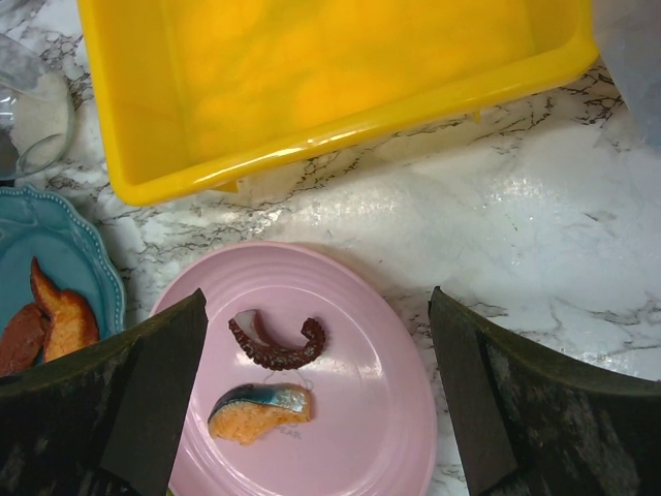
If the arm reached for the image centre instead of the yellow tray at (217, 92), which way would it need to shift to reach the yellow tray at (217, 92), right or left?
left
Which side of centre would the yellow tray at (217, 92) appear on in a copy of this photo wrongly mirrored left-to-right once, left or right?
right
